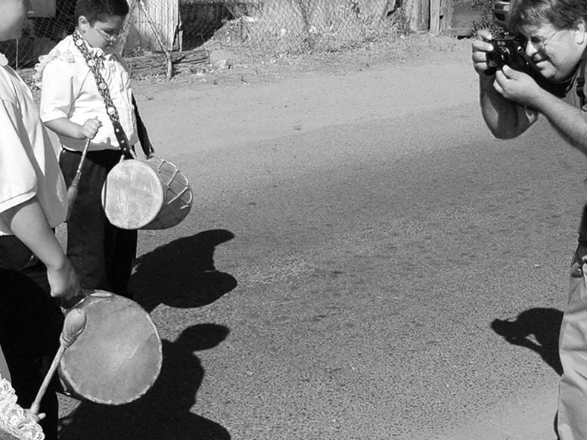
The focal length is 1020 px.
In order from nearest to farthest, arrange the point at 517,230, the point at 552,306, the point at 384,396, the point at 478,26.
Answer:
1. the point at 384,396
2. the point at 552,306
3. the point at 517,230
4. the point at 478,26

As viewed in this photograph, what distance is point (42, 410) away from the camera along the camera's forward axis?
3.42m

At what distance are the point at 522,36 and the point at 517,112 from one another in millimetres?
391

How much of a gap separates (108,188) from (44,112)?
478mm

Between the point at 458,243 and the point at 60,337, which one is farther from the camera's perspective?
the point at 458,243

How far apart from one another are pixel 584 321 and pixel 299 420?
1359 mm

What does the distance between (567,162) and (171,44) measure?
6.31 metres

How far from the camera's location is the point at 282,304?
5575 mm

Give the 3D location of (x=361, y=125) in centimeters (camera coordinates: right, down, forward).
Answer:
(66, -92, 982)

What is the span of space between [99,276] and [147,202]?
443mm

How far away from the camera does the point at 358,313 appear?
17.9 ft

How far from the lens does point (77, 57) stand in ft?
16.3

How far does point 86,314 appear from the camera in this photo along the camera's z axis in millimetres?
3393

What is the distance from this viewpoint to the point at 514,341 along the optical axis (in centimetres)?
511

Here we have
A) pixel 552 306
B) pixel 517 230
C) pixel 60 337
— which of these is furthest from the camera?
pixel 517 230

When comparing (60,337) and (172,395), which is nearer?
(60,337)

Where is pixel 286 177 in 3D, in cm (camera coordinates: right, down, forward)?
(-6, -34, 806)

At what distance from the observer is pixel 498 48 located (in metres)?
3.59

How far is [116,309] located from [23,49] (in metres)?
9.37

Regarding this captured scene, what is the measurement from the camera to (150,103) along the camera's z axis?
34.5ft

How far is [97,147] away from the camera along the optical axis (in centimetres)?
507

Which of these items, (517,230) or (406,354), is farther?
(517,230)

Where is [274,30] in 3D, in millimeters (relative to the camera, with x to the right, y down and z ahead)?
(-250, -2556, 13742)
